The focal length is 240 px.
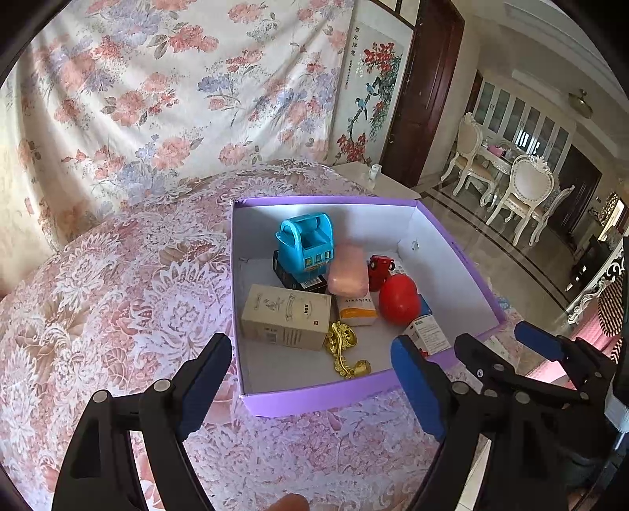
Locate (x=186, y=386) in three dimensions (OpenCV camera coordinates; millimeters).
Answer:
(-43, 39, 69)

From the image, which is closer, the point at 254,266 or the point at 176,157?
the point at 254,266

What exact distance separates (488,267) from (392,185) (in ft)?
4.505

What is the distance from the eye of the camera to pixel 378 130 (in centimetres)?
133.3

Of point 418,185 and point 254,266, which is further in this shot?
point 418,185

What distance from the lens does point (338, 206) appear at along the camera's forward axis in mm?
335

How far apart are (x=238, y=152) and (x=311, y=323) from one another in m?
0.761

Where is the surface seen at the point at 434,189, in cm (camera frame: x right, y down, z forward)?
(155.6, -102.9, 262.0)

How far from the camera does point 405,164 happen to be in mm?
2034

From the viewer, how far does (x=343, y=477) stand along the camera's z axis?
0.189 metres

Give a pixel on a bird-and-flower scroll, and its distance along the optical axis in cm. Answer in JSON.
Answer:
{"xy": [370, 94], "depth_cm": 105.7}

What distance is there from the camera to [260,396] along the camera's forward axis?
5.87 inches

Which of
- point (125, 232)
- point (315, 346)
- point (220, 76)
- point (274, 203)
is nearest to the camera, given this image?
point (315, 346)

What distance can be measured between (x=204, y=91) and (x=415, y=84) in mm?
1768

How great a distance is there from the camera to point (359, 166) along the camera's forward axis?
1.288 meters

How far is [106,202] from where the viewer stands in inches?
20.72

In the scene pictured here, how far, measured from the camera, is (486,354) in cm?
7.7

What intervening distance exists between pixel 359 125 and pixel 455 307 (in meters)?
1.265
